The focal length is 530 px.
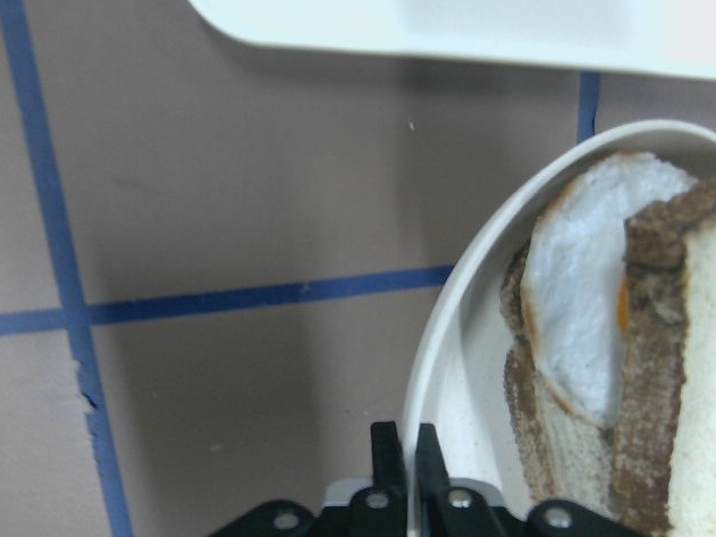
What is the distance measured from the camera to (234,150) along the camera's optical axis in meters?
0.225

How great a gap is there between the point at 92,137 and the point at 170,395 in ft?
0.393

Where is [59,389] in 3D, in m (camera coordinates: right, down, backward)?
(-0.135, 0.055, -0.238)

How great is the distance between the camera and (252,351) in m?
0.250

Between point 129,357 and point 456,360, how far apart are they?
0.150 meters

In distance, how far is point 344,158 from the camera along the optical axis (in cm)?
23.5

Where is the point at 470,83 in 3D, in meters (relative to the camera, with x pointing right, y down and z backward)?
(0.050, -0.083, -0.236)

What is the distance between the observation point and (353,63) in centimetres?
22.5

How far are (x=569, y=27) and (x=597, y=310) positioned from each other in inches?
5.59

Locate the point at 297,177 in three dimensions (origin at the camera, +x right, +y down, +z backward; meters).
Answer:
(-0.027, -0.040, -0.233)

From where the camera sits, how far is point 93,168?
217 millimetres

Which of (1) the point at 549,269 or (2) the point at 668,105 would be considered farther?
(2) the point at 668,105

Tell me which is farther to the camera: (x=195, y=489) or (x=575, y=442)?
(x=195, y=489)

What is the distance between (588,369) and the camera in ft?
0.519

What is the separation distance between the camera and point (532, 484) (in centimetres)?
18.7

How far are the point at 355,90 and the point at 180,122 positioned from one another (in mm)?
75

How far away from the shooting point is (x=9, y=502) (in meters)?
0.247

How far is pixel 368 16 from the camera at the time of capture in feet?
0.715

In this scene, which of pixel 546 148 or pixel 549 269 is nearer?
pixel 549 269

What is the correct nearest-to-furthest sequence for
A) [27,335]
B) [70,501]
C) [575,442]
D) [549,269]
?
[575,442] < [549,269] < [27,335] < [70,501]

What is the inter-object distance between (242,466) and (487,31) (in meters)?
0.235

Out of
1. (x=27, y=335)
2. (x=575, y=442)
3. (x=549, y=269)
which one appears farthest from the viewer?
(x=27, y=335)

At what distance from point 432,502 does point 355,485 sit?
0.065ft
